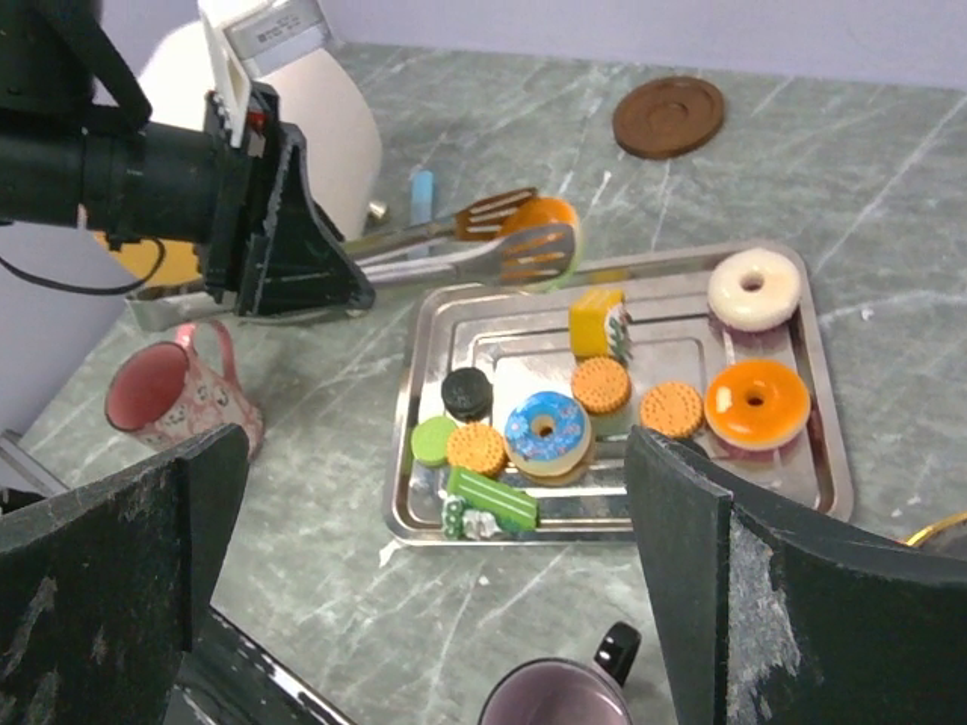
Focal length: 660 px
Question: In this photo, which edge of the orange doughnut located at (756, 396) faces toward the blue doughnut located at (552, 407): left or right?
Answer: Left.

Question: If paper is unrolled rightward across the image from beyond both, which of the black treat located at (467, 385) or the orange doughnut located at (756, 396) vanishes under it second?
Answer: The orange doughnut.

